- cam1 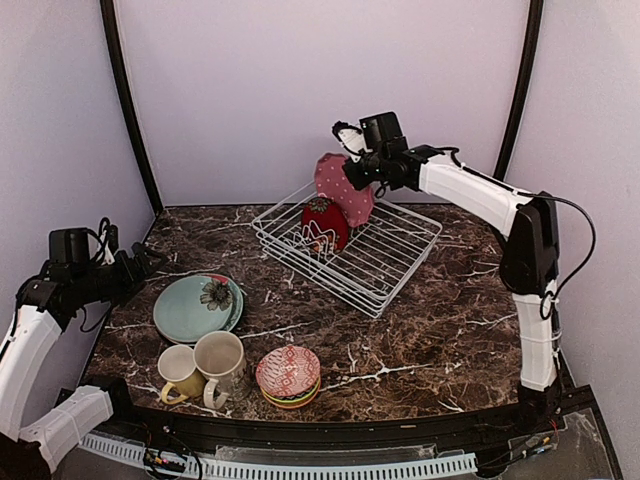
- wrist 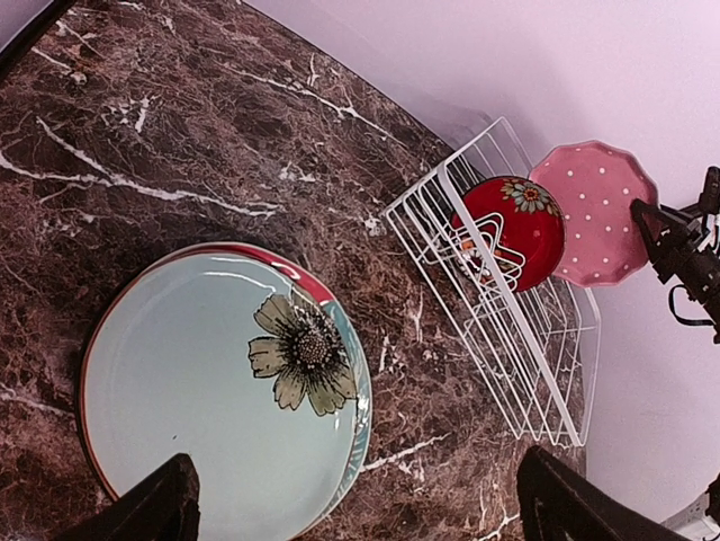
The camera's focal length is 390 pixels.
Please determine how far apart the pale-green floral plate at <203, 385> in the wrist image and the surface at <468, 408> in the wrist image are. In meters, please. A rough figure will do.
0.34
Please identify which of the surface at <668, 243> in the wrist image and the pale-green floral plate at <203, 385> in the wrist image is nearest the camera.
pale-green floral plate at <203, 385> in the wrist image
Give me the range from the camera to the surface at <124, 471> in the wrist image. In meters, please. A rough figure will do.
0.17
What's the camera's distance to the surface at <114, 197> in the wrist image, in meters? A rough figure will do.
0.25
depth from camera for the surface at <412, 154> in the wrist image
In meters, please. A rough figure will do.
0.54
